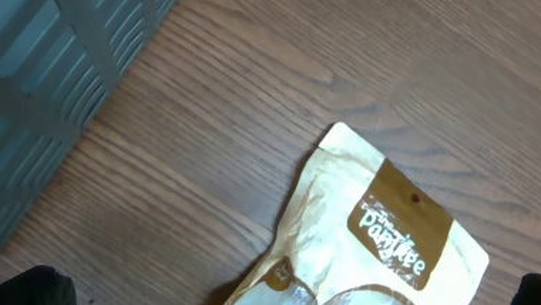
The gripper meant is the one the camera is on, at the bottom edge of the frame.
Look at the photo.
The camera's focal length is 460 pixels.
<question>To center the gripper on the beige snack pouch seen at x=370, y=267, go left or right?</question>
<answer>From what I can see, right.</answer>
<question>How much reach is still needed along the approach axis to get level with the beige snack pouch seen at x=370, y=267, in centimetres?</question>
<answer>15.6 cm along the approach axis.</answer>
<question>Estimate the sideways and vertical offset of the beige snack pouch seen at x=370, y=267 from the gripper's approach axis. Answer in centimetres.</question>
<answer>Go 5.3 cm right and 13.6 cm down.</answer>
